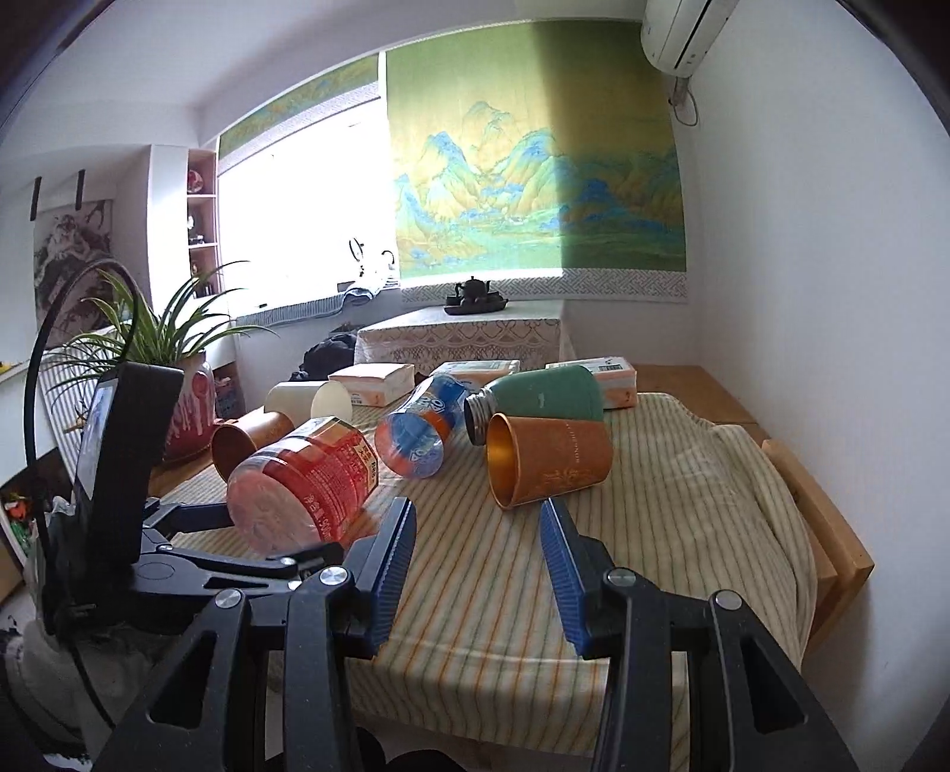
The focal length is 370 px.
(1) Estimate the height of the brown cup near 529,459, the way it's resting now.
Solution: 6.7 cm
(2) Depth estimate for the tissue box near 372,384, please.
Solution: 50.5 cm
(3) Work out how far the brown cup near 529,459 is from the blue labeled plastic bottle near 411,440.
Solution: 11.6 cm
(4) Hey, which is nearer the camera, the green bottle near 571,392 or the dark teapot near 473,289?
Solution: the green bottle
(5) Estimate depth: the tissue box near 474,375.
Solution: 47.5 cm
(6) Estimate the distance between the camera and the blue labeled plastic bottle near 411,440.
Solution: 31.5 cm
